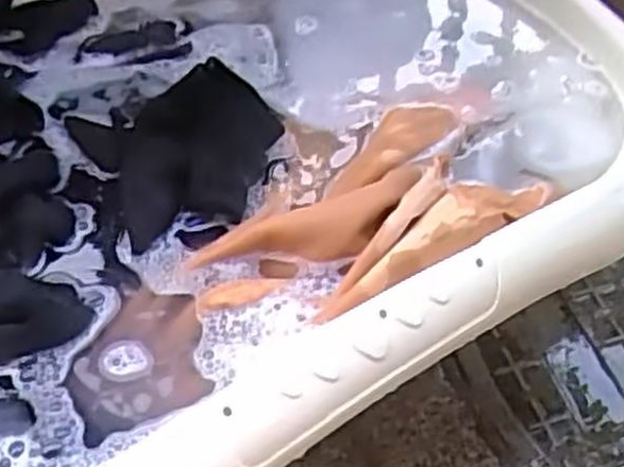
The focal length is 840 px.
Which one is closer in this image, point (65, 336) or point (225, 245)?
point (65, 336)

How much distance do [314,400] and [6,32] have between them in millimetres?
435

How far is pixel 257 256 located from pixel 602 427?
38.2 cm

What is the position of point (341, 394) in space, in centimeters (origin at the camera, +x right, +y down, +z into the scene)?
(1.8, 9.8, 51.3)

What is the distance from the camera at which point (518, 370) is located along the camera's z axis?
784 millimetres

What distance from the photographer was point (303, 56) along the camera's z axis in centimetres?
74.1

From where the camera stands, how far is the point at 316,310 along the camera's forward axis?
539 mm

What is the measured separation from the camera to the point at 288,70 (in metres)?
0.73

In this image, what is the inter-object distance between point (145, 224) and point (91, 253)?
0.134 feet

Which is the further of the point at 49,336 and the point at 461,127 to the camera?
the point at 461,127

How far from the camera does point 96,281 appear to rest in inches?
21.90

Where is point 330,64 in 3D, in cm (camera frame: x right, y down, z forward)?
(1.7, -15.6, 77.8)

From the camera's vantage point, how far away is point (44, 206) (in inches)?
22.99

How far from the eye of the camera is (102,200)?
1.958 ft

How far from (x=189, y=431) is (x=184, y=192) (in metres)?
0.18

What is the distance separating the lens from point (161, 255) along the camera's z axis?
573 mm

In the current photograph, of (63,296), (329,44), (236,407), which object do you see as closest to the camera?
(236,407)

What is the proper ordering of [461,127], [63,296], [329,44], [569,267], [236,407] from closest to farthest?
[236,407], [63,296], [569,267], [461,127], [329,44]

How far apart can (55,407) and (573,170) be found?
16.03 inches

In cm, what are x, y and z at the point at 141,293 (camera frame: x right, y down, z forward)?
(-11.1, 3.9, 55.4)

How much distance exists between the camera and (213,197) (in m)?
0.59

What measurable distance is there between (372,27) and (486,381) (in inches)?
13.54

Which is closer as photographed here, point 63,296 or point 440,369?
point 63,296
